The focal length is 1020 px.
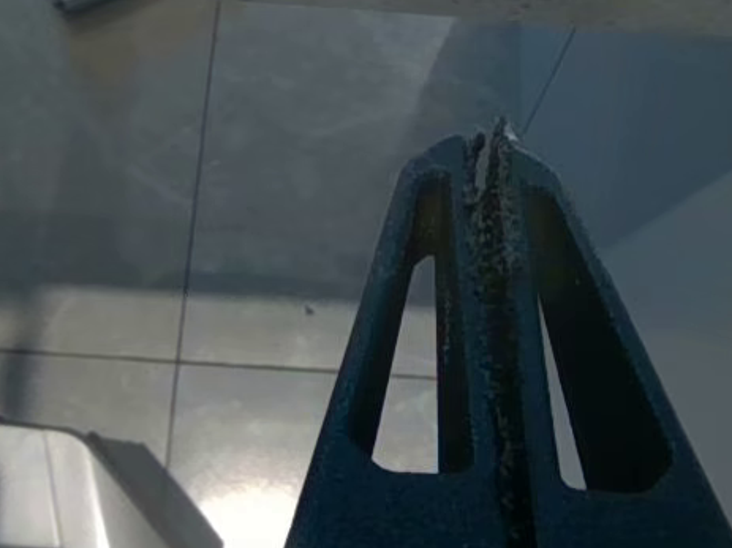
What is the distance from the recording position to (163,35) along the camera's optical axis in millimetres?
1186

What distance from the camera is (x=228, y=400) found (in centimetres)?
107.8

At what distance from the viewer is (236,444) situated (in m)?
1.066

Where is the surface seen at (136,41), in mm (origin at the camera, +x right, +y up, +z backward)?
(-273, 275, -1183)

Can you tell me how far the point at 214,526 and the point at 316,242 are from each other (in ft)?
1.049

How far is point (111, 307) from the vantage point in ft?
3.603

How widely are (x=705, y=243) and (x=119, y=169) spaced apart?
31.27 inches

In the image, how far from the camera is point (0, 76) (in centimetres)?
116.6

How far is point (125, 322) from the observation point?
43.11 inches

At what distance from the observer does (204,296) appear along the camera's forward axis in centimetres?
110.4

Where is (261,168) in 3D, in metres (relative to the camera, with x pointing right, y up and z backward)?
(-0.120, 0.121, -1.144)

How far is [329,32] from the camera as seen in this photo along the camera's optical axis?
119.9 centimetres

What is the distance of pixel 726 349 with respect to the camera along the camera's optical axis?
460 mm

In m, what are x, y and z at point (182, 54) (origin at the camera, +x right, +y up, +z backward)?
(-0.218, 0.259, -1.180)

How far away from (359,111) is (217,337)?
0.307 meters
